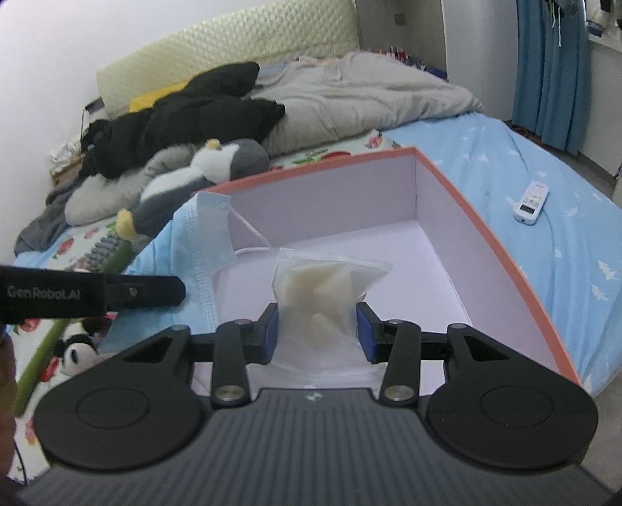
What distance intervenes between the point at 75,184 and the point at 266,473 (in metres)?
1.276

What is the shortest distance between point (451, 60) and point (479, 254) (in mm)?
1800

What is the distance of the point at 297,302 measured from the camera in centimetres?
15.1

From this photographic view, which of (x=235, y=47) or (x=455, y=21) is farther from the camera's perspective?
(x=235, y=47)

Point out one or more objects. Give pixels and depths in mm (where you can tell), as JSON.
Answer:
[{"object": "grey duvet", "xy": [350, 97], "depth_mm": 734}, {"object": "open pink box", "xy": [505, 249], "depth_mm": 187}, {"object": "small panda toy", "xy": [78, 350], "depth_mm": 267}, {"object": "white remote", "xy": [531, 202], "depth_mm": 379}, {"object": "mask", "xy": [198, 249]}]

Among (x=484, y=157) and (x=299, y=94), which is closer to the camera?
(x=484, y=157)

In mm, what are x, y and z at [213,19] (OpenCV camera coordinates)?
(-657, -1436, 1373)

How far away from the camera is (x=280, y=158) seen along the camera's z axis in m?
0.666

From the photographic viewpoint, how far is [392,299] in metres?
0.319

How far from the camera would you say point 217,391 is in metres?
0.061

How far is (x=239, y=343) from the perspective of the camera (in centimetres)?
8.8

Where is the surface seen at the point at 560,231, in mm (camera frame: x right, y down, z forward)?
(381, -16, 327)

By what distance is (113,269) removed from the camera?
445mm

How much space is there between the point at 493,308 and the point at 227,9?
2.102 meters

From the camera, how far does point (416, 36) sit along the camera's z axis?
155.5 centimetres

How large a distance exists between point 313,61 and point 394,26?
3.567ft

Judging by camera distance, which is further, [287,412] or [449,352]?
[449,352]

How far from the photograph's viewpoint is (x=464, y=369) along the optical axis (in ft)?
0.215
